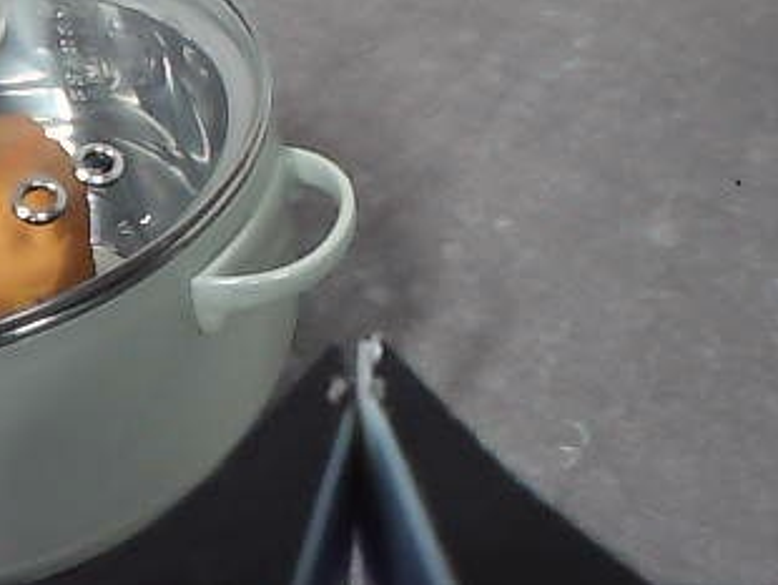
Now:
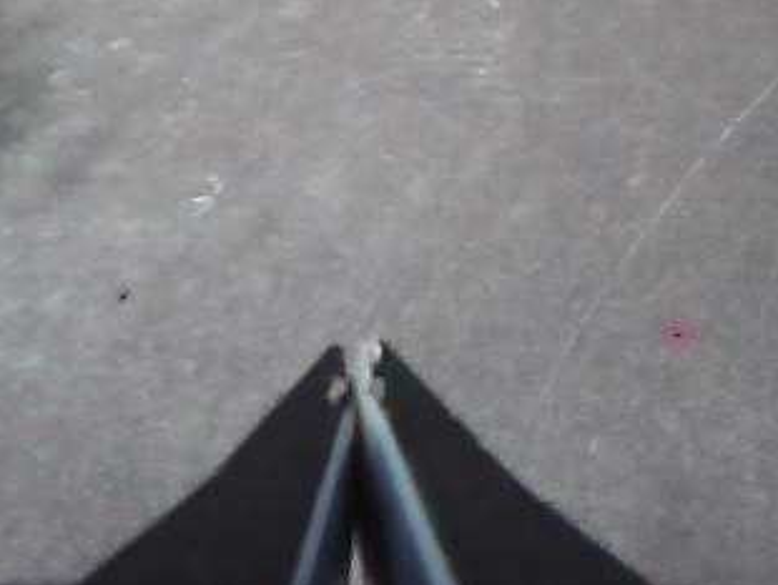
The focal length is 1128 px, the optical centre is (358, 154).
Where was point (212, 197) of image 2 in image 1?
[579, 449]
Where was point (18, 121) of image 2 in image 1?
[417, 297]
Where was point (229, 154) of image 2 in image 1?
[596, 401]
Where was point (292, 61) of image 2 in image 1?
[657, 302]
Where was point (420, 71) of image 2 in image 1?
[774, 357]
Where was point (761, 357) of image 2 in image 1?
out of view
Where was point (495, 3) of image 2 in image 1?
out of view
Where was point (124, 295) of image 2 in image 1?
hidden
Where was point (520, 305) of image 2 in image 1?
out of view
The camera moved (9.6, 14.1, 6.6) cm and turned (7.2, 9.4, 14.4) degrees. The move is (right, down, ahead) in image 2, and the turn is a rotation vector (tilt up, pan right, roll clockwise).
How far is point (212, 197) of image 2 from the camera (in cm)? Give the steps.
Same point in image 1: (579, 449)
Lens distortion: small
Corrected for the turn = (579, 449) rotated by (-7.2, -9.4, -14.4) degrees = (483, 553)
Shift in y = 553 - 197 = 356 px
Pixels from centre = 553 - 154 = 399 px
Depth = (focal length * move down - pixels from centre * move ahead) / shift = (1128 * 14.1 - 399 * 6.6) / 356 = (15904.8 - 2633.4) / 356 = 13271.4 / 356 = 37.3 cm
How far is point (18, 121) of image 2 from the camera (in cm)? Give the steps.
Same point in image 1: (417, 297)
Lens distortion: small
Corrected for the turn = (417, 297) rotated by (-7.2, -9.4, -14.4) degrees = (285, 447)
Shift in y = 447 - 121 = 326 px
Pixels from centre = 447 - 154 = 293 px
Depth = (focal length * move down - pixels from centre * move ahead) / shift = (1128 * 14.1 - 293 * 6.6) / 326 = (15904.8 - 1933.8) / 326 = 13971 / 326 = 42.9 cm
